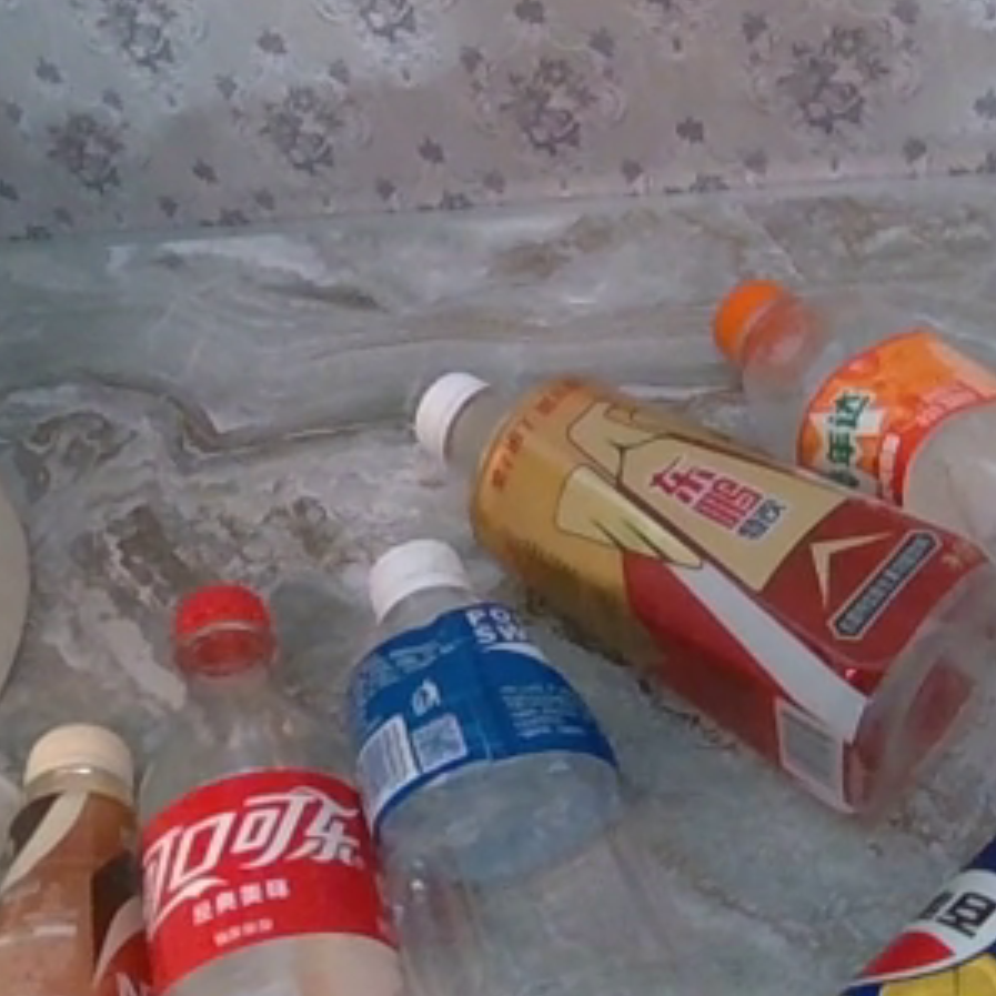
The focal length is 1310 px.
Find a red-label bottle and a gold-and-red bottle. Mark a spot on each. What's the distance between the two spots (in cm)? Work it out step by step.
Red-label bottle: at (251, 871), depth ~ 31.1 cm
Gold-and-red bottle: at (724, 571), depth ~ 33.1 cm
Difference across the image ~ 13.7 cm
Depth difference = 33.1 - 31.1 = 2.0 cm
Distance = sqrt(difference across the image**2 + depth difference**2) = sqrt(13.7**2 + 2.0**2) = 13.8 cm
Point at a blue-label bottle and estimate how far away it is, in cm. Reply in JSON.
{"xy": [464, 737], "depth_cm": 32.0}
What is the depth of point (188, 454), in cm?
51.6
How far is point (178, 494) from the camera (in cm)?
50.2
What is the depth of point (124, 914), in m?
0.337
